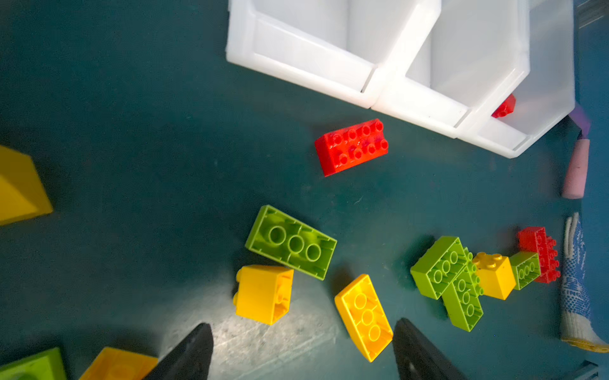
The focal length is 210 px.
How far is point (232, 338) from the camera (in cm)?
15.9
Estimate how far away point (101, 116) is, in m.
0.132
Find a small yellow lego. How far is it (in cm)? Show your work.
Pixel: (498, 281)
Edges: (480, 279), (511, 269)
Span in pixels = sqrt((511 - 480)**2 + (279 - 269)**2) = 33 px
Physical span ~ 3.8 cm
Distance = focal length * physical span / span in pixels = 210 * 3.8 / 33 = 24.2 cm
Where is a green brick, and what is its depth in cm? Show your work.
Pixel: (282, 239)
Edges: (253, 225), (331, 258)
Span in pixels = sqrt((331 - 253)**2 + (258 - 225)**2) = 85 px
Physical span ~ 6.7 cm
Distance = focal length * physical span / span in pixels = 210 * 6.7 / 85 = 16.6 cm
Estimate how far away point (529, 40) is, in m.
0.188
